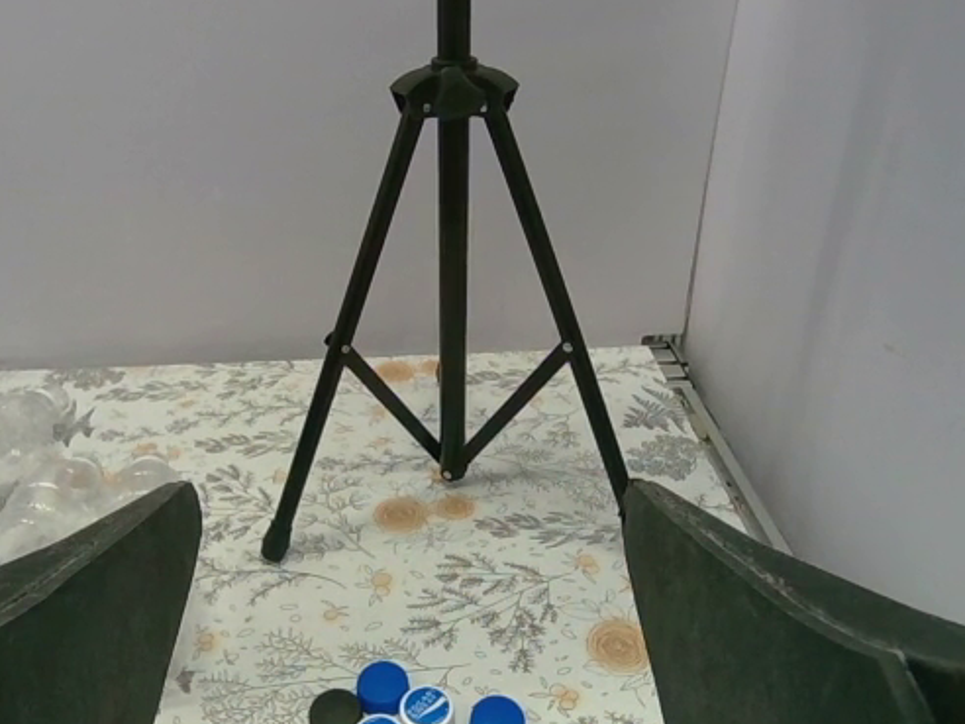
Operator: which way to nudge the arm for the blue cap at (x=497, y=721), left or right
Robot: right
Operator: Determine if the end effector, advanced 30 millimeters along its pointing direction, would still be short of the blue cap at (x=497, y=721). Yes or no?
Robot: Yes.
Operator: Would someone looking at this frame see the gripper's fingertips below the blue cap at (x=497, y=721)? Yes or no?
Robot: No.
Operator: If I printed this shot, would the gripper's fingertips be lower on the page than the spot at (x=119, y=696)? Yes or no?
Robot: No.
